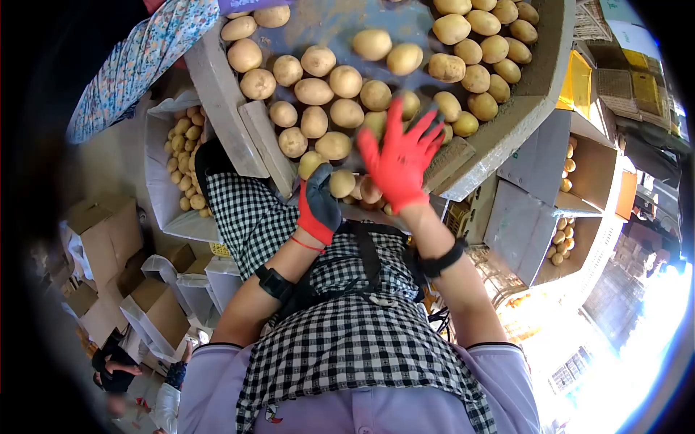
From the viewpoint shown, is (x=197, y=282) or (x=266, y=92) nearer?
(x=266, y=92)

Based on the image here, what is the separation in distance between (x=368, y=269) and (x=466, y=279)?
0.559 ft

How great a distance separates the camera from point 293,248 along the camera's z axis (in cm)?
33.2

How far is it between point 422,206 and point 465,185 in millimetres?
88

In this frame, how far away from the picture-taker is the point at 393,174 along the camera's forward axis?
1.029 ft

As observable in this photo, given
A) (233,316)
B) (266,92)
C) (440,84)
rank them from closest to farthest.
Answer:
(233,316) → (266,92) → (440,84)

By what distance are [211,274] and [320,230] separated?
108.4 cm

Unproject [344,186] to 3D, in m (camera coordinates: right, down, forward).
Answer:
(-0.027, -0.041, 0.408)

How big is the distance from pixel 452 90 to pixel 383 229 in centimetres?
35.3

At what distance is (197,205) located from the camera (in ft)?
2.152

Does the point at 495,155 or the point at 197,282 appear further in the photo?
the point at 197,282

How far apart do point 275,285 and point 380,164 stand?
0.798 ft

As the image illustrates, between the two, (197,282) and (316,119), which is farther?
(197,282)

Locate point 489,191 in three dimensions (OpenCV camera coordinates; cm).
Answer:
(44.4, -5.7, 66.2)

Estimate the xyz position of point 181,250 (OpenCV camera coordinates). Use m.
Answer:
(-1.324, 0.315, 1.249)

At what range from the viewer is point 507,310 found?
0.787 meters

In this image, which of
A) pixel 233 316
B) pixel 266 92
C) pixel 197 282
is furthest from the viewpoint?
pixel 197 282

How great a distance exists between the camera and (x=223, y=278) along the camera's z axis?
1.044m

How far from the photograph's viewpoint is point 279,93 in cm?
33.0

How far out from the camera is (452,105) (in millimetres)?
314

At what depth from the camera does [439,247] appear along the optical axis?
309mm

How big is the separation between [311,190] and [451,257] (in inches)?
9.40

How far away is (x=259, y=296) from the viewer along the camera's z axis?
29.2 centimetres
